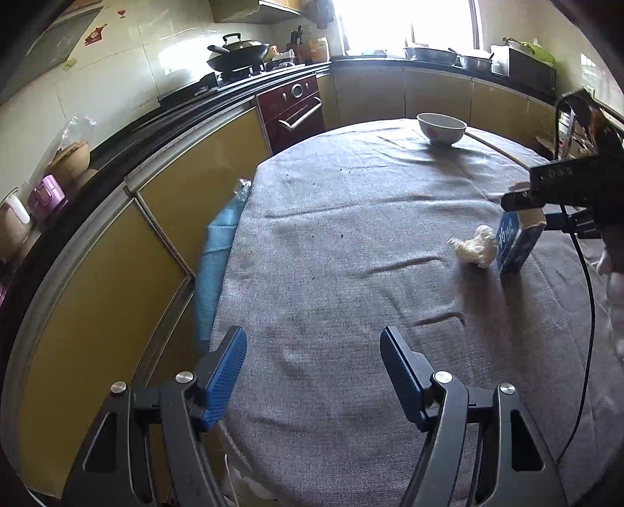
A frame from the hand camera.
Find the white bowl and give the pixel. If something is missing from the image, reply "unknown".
x=442, y=128

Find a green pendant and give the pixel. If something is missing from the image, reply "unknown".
unknown

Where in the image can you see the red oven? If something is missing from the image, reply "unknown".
x=295, y=109

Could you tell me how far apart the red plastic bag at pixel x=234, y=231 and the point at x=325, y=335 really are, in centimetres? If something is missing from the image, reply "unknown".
unknown

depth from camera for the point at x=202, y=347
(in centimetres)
20.8

